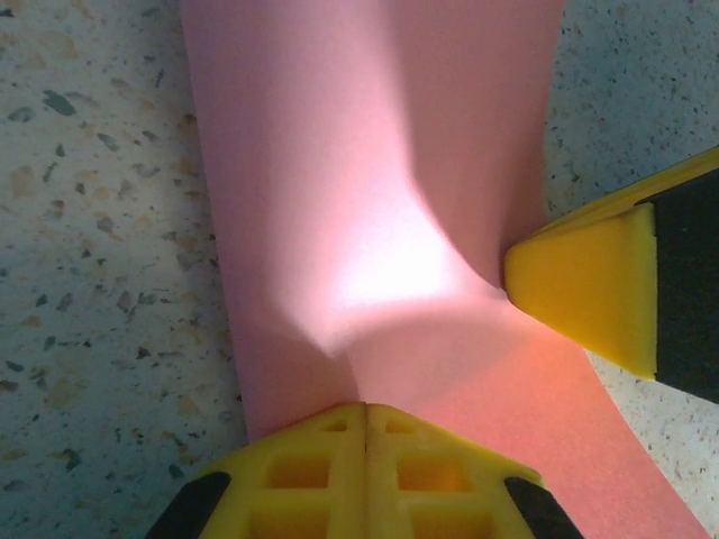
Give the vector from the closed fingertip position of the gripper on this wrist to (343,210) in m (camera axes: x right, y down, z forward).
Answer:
(-0.005, -0.047, 0.002)

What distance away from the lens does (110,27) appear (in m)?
0.08

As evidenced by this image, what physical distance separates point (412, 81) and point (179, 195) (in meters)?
0.06

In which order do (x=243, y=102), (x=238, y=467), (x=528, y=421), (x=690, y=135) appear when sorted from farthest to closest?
(x=690, y=135) > (x=528, y=421) > (x=243, y=102) > (x=238, y=467)

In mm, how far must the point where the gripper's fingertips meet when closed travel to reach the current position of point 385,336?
20

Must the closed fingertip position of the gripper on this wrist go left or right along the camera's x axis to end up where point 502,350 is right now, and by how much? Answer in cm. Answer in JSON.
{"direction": "right", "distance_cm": 3.6}

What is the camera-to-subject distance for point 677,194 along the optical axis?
0.08 meters

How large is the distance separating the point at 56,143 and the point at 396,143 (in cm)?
6.7

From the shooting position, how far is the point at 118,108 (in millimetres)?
79

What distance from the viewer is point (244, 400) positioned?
0.282 feet

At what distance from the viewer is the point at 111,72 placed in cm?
7.9

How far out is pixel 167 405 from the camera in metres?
0.08

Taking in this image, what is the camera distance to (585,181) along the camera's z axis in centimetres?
13.2

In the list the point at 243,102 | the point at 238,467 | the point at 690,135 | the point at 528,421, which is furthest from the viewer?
the point at 690,135

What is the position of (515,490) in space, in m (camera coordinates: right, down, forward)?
(0.022, 0.031, 0.060)

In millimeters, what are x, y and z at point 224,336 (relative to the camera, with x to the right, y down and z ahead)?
(-26, 13, 85)

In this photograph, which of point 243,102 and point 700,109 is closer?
point 243,102

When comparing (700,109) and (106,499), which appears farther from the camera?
(700,109)

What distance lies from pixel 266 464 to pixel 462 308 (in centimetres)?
6.1

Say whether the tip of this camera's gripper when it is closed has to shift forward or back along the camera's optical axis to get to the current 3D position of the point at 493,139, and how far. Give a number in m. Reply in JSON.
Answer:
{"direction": "forward", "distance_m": 0.023}

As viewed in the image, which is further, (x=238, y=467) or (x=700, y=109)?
(x=700, y=109)

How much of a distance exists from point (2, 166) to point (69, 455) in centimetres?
5.0

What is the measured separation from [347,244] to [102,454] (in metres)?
0.06

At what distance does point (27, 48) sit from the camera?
73 millimetres

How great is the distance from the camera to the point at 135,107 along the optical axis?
0.263 feet

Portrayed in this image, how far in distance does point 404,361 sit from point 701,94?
15.8cm

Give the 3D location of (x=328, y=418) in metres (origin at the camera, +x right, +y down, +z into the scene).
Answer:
(-0.006, 0.028, 0.083)
